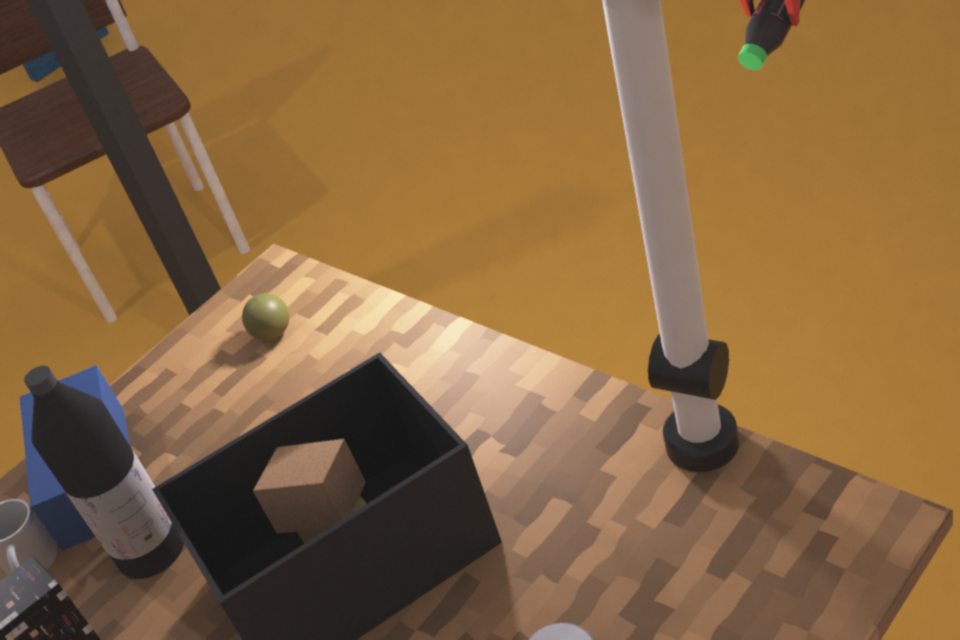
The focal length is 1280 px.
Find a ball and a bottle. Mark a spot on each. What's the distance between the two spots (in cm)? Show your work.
Ball: at (265, 316), depth ≈ 178.4 cm
Bottle: at (765, 32), depth ≈ 146.0 cm
Difference across the image ≈ 70.5 cm
Depth difference = 178.4 - 146.0 = 32.4 cm
Distance = √(difference across the image² + depth difference²) = √(70.5² + 32.4²) = 77.6 cm
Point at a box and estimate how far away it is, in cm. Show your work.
Position in the image: (309, 486)
Opposite edges: (254, 493), (364, 480)
Size in the image = √((364 - 254)² + (493 - 480)²) = 111 px
True size ≈ 12.4 cm
Depth = focal length · true size / size in the image = 1280 · 12.4 / 111 = 143.0 cm
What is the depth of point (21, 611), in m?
1.19
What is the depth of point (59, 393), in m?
1.39
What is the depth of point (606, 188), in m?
3.18
